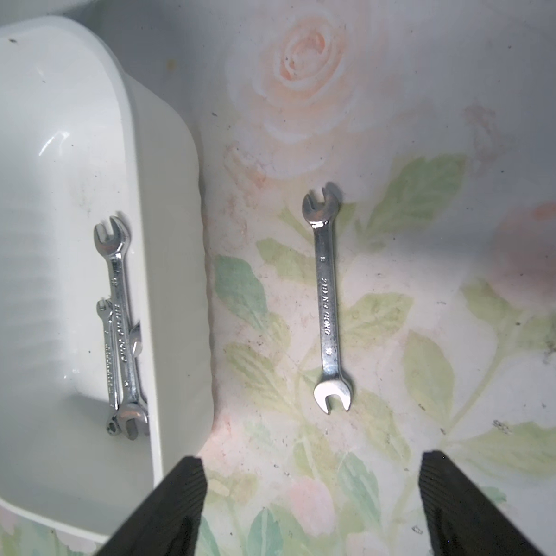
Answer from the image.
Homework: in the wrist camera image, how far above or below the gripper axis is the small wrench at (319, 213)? 0.042 meters up
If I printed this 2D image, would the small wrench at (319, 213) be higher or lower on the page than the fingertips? higher
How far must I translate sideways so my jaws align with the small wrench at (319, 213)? 0.009 meters right
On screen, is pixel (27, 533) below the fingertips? yes
